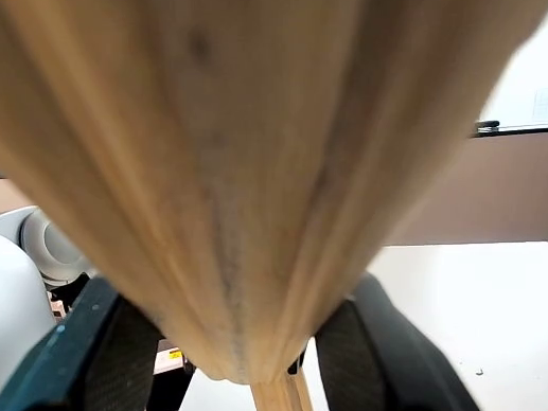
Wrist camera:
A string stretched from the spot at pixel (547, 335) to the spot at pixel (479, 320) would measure 8.6 cm.
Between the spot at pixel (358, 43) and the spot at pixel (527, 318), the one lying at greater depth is the spot at pixel (527, 318).
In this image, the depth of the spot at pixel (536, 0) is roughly 4.0 cm.
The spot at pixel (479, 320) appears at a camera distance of 54.0 cm.
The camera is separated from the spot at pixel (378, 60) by 4.1 cm.
